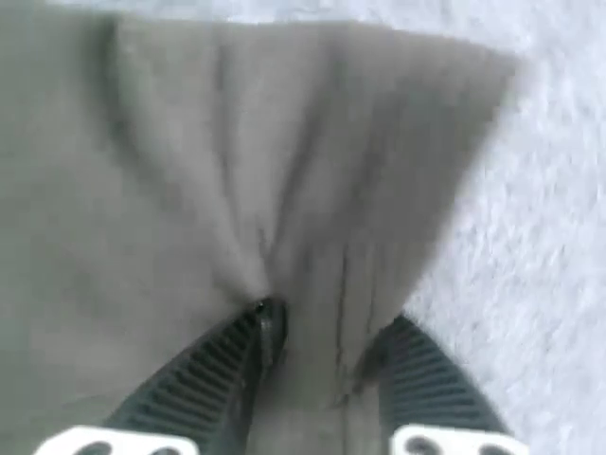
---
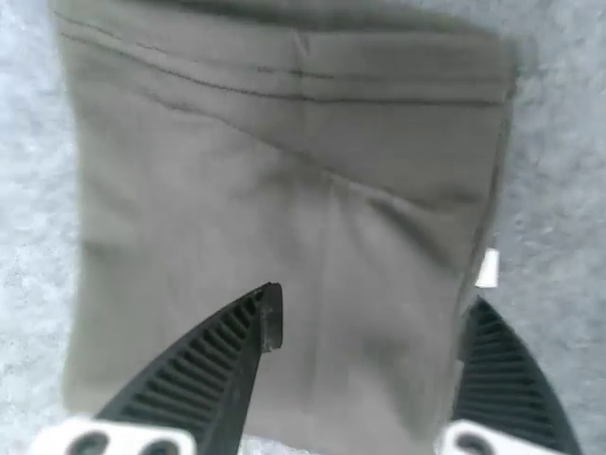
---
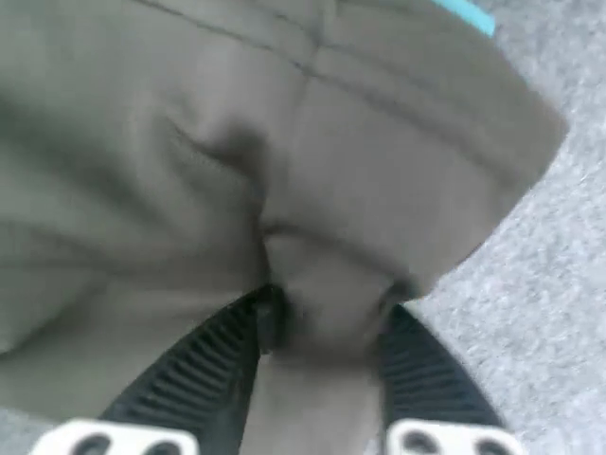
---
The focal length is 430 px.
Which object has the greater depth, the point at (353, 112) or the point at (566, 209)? the point at (566, 209)
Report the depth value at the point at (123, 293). 5.2 in
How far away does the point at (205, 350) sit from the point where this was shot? 3.9 in
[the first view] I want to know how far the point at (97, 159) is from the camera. 5.0 in
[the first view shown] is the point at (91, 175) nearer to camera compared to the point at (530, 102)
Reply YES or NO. YES
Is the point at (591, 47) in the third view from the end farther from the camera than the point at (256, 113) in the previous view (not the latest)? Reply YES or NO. YES
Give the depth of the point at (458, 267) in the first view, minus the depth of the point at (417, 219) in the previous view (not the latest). 1.4 in
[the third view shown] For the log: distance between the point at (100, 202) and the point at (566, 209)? 7.1 in
